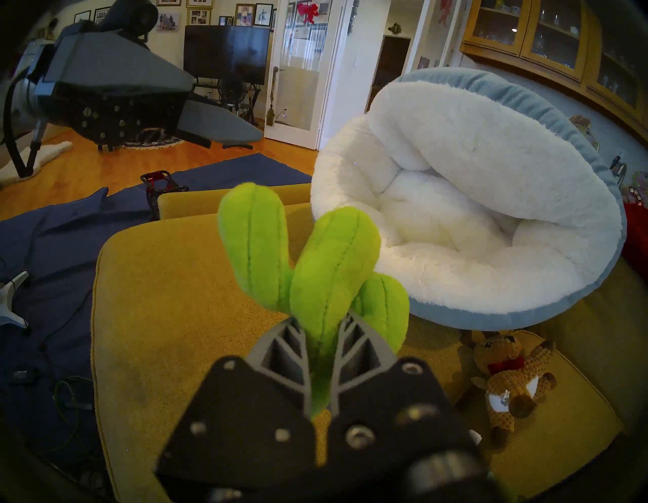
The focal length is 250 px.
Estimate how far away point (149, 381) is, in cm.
24.8
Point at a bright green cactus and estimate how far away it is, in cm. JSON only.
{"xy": [334, 278], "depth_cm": 10.2}
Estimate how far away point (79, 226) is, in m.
1.329
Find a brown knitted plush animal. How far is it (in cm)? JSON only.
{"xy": [518, 379], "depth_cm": 25.9}
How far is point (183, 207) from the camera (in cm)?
61.8
